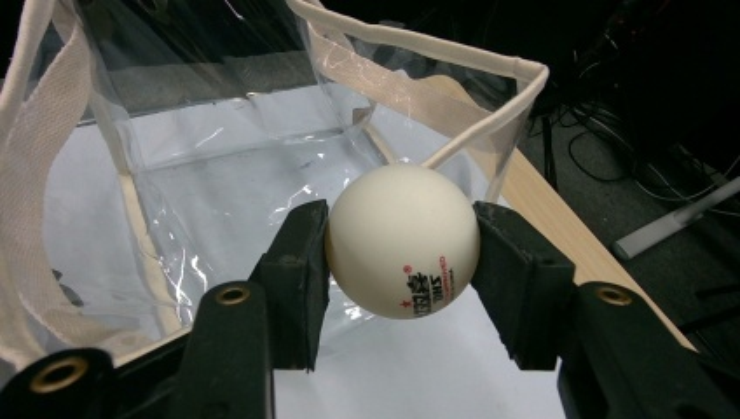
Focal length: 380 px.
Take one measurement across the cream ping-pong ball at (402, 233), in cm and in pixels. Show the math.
Physical span ≈ 3.7 cm
Endpoints: (402, 164), (402, 318)
Span in pixels = 318 − 164 = 154 px
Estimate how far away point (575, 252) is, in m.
0.421
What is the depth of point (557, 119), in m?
1.614
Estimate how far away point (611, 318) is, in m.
0.061
